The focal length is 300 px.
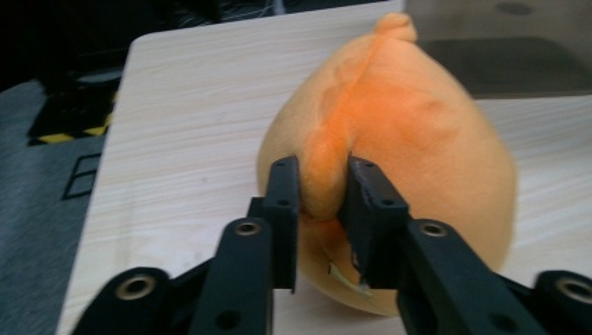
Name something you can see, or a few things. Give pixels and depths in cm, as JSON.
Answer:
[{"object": "orange teardrop-shaped plush toy", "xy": [419, 140], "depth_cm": 11.6}]

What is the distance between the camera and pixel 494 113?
29.4 cm

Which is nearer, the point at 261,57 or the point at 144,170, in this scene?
the point at 144,170

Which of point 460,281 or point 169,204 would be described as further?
point 169,204

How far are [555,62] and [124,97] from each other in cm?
48.9

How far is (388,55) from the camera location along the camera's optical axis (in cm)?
12.2

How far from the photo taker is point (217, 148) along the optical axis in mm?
275

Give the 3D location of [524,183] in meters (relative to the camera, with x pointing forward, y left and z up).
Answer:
(0.238, -0.181, -0.013)

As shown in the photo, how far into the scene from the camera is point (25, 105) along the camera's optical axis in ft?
4.431

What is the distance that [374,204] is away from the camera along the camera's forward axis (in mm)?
77

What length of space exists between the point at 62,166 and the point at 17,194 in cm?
15.2

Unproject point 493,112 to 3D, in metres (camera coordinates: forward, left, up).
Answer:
(0.295, -0.194, 0.054)

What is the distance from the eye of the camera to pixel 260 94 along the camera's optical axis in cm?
32.7

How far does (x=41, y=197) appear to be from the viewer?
100.6 centimetres

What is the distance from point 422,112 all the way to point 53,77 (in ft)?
5.057

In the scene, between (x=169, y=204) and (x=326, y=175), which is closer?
(x=326, y=175)

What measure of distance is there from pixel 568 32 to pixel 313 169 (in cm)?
47.4

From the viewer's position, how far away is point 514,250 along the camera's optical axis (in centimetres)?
20.3
